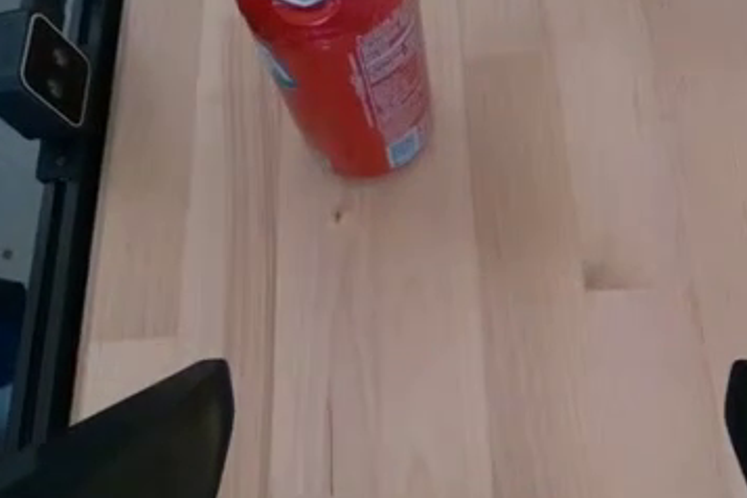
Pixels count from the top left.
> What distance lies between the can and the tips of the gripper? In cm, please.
around 16.4 centimetres
